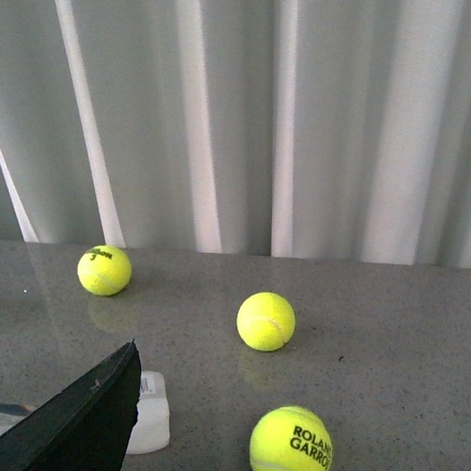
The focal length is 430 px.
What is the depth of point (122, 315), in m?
0.557
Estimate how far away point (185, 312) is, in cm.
56.8
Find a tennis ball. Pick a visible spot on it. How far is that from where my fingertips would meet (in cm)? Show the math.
Where the fingertips would meet: pixel (310, 357), depth ≈ 10.0 cm
Tennis ball: pixel (291, 449), depth ≈ 32.9 cm
Ahead = object depth - fingertip depth = 32.9 - 10.0 = 22.9 cm
Right of the fingertips ≈ 0.4 cm
Down from the fingertips ≈ 12.2 cm
Straight-line distance = √(ahead² + right² + down²) = √(22.9² + 0.4² + 12.2²) = 26.0 cm
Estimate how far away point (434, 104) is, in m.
0.567
